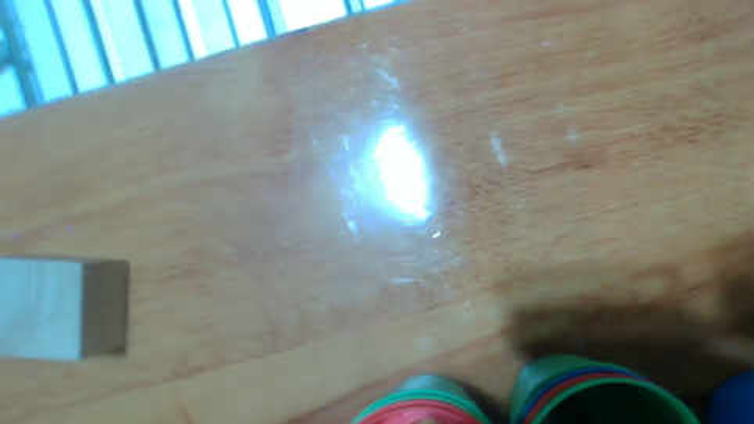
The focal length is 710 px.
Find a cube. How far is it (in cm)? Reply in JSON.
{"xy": [52, 296], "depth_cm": 34.0}
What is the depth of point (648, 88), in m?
0.39
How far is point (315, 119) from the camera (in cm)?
38.9
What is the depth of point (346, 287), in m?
0.40
